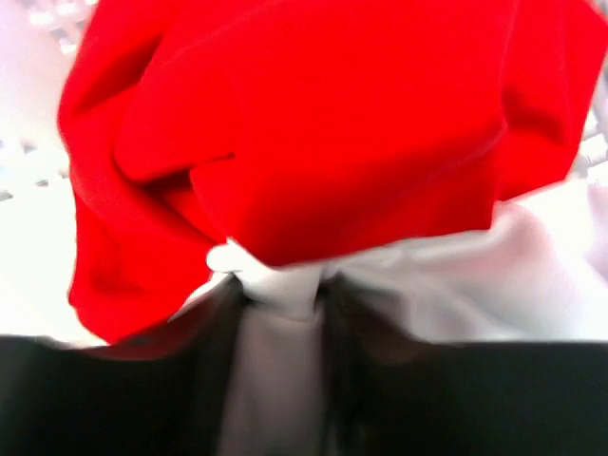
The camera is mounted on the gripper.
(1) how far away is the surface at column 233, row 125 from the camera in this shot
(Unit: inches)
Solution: Approximately 3.6 inches.
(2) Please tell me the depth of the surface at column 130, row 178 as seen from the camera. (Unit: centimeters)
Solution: Approximately 11.2 centimeters.
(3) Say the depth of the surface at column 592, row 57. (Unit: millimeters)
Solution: Approximately 123 millimeters.
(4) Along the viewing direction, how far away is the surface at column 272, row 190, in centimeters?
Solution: Approximately 9.1 centimeters.
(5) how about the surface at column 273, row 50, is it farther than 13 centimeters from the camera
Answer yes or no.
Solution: No.
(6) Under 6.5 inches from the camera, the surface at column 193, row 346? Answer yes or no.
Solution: Yes.
